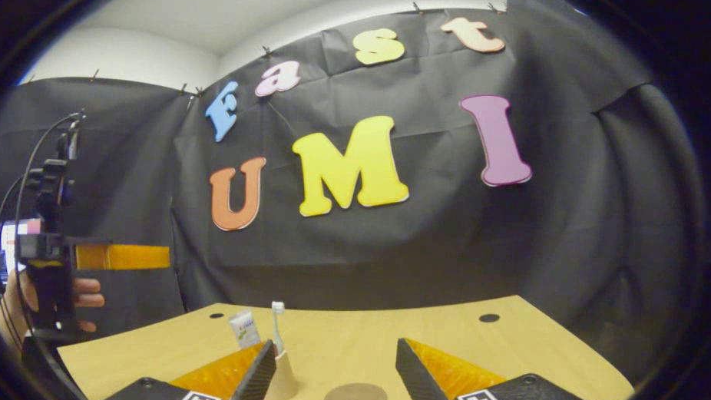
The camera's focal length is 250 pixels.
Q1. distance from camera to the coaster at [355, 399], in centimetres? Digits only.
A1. 24.3

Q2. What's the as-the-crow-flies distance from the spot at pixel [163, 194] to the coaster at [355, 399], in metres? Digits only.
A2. 1.362

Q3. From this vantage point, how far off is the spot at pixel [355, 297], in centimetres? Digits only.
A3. 67.7

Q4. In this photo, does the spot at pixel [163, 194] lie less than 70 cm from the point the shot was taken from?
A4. no

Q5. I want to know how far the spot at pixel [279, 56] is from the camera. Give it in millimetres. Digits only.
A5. 1049

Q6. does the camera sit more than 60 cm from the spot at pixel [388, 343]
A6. no

